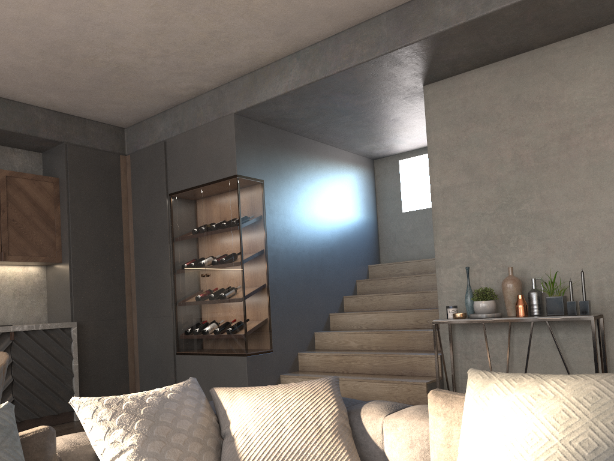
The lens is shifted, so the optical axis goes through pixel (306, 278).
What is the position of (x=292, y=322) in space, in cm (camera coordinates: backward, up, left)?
(-521, -43, 14)

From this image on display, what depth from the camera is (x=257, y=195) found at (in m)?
4.95

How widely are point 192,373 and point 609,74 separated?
166 inches

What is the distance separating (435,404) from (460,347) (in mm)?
2673

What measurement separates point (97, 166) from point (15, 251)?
47.6 inches

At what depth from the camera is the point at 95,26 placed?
3782 millimetres

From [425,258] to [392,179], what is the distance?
107 centimetres

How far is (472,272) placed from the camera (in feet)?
13.7

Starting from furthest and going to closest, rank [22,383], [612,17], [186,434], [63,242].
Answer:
[63,242]
[22,383]
[612,17]
[186,434]

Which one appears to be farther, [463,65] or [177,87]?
[177,87]

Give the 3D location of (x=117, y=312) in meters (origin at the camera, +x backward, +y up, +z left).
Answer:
(-5.61, -0.35, 2.01)

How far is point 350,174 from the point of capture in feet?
20.4

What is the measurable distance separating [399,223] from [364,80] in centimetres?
247

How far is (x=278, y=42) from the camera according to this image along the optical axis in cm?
416

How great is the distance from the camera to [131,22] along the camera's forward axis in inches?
148

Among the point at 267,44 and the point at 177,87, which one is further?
the point at 177,87

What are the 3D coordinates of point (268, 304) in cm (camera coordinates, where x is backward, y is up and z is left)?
(-497, -23, 36)

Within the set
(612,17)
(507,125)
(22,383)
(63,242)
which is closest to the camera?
(612,17)

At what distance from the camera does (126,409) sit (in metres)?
1.72

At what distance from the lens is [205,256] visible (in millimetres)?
5041

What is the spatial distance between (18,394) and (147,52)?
3157 mm

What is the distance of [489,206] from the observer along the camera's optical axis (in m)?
4.08

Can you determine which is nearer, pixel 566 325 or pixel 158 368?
pixel 566 325
